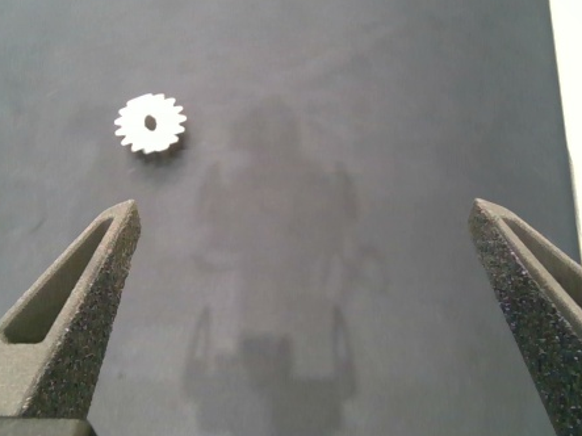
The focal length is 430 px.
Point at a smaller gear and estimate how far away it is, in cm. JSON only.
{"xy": [149, 121], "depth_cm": 34.3}
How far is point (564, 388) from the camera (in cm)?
8.4
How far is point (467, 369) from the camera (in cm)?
33.9
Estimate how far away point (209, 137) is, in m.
0.37
